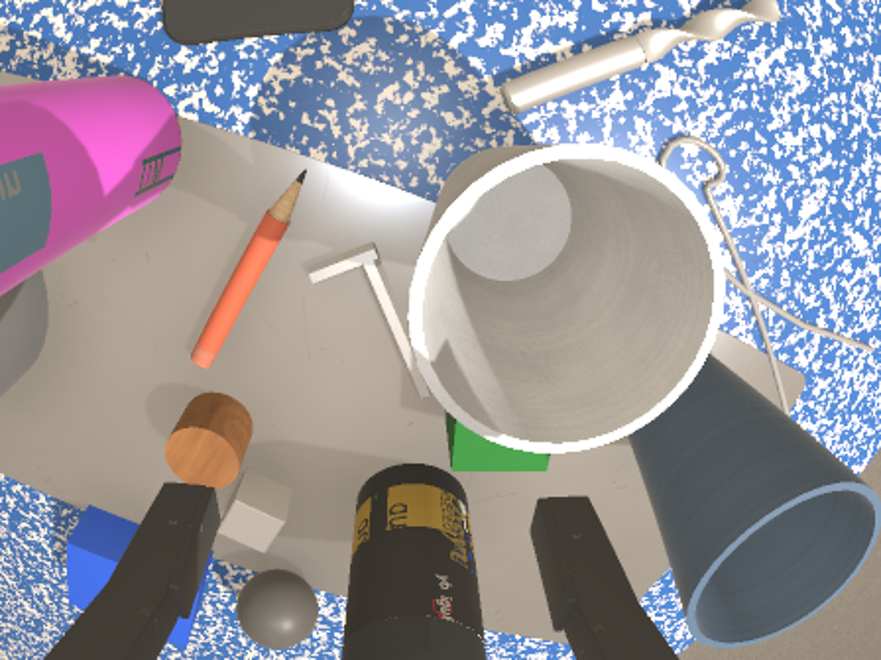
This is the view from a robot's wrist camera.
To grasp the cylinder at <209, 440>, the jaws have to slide left.
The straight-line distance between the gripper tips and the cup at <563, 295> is 0.114 m.
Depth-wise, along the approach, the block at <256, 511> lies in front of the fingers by 0.097 m.
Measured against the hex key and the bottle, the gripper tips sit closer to the bottle.
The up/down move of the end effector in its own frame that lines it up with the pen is 0.012 m up.
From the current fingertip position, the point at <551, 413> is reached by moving 0.047 m to the right, 0.000 m up and 0.039 m forward.
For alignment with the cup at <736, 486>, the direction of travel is right.
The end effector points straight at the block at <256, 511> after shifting 0.055 m to the left and 0.092 m down.
